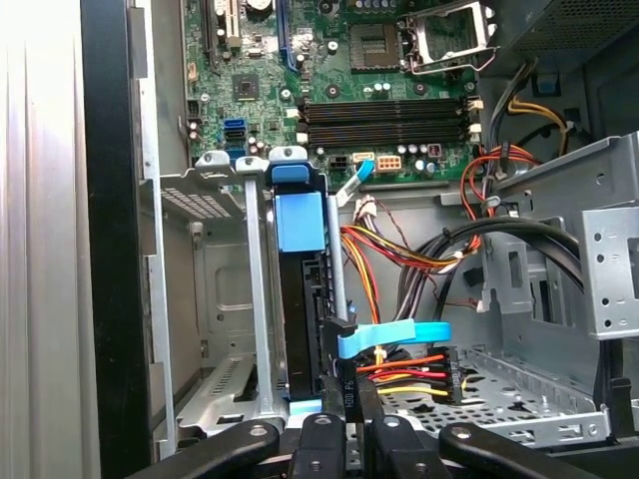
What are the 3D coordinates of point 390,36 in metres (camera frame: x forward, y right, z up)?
(0.336, 0.061, 0.178)

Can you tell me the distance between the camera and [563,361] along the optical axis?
257mm

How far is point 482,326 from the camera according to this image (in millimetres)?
341

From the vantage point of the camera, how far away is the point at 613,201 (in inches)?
8.13

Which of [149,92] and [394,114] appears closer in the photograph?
[149,92]

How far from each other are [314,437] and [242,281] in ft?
0.774

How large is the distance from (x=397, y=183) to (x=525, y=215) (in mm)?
101

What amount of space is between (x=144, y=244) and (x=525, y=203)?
260 mm

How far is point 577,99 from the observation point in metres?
0.355

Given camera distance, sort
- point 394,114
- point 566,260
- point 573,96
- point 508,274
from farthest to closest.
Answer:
point 573,96 > point 394,114 > point 508,274 > point 566,260

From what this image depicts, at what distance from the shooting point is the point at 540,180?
10.45 inches

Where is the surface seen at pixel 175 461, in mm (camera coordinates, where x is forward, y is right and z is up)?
(92, -34, -51)

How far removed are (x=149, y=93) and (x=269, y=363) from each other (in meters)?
0.131

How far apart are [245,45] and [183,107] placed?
0.076 metres

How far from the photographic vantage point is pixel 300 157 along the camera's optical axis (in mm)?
180

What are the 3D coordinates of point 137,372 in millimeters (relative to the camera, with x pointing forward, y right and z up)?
(154, -71, -50)

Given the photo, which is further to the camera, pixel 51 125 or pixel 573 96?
pixel 573 96

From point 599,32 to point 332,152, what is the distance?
0.724 feet

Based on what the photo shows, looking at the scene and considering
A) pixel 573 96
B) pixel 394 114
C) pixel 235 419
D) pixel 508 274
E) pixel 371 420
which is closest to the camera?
pixel 371 420

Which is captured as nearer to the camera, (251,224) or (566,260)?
(251,224)

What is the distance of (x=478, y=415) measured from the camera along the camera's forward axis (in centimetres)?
20.7

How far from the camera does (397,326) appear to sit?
0.155m

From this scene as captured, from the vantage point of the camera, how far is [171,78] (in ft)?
0.927
